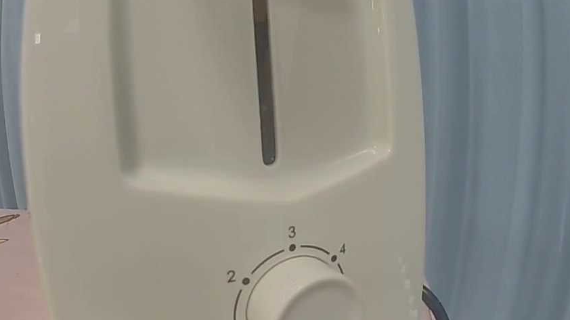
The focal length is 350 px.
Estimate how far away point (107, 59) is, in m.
0.07
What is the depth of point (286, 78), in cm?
9.0
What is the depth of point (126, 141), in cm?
7.2
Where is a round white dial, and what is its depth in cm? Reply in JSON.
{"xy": [301, 312], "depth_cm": 8.2}
